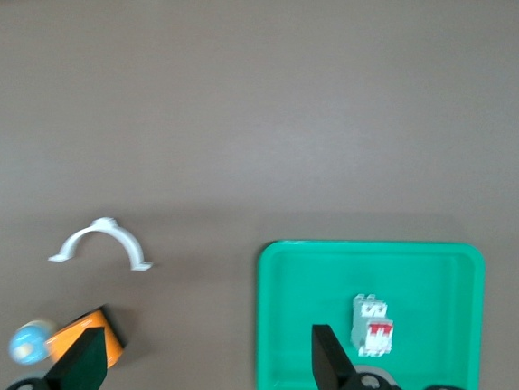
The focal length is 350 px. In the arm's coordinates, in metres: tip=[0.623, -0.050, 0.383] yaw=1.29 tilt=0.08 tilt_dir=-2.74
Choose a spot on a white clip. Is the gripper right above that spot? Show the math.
White clip: at (106, 225)
Going straight down, the gripper lands at: (235, 229)
Error right in the picture ~ -0.200 m
Error up in the picture ~ 0.007 m
Picture right, in the arm's axes = (cos(yaw), sin(yaw)) = (cos(1.29), sin(1.29)) = (0.277, 0.961)
Picture up, in the arm's axes = (-sin(yaw), cos(yaw)) = (-0.961, 0.277)
Move = error right * picture right + error up * picture up = -0.200 * (0.277, 0.961) + 0.007 * (-0.961, 0.277) = (-0.062, -0.190) m
New position = tip + move = (0.623, -0.050) + (-0.062, -0.190) = (0.561, -0.240) m
Length of the move = sqrt((-0.062)**2 + (-0.190)**2) = 0.200 m
Lined up (within 0.02 m)? 0.200 >= 0.02, so no
